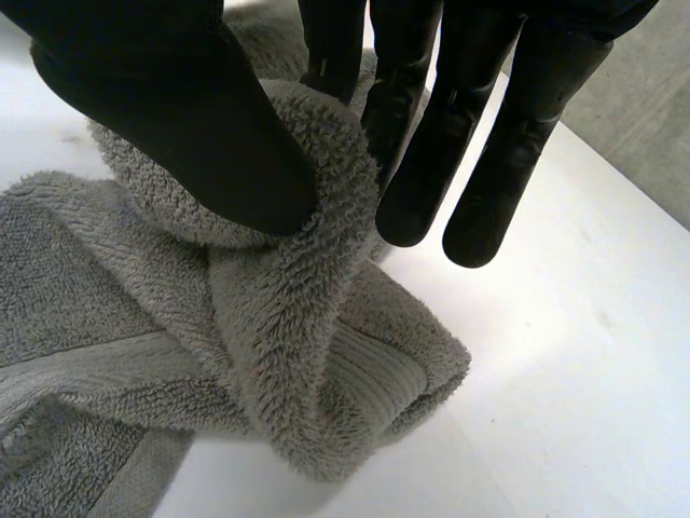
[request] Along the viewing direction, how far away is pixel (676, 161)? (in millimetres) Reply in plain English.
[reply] The camera is separated from pixel (676, 161) by 567 mm.
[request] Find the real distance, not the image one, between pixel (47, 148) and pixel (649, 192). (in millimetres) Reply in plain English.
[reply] The 3D distance between pixel (47, 148) and pixel (649, 192) comes to 703 mm.
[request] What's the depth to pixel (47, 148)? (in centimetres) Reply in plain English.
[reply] Pixel (47, 148) sits 24.7 cm from the camera.
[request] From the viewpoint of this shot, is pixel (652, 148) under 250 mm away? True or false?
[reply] False
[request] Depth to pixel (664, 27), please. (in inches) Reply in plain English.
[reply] The range from the camera to pixel (664, 27) is 21.8 in.
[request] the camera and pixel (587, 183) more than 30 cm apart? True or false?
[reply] True
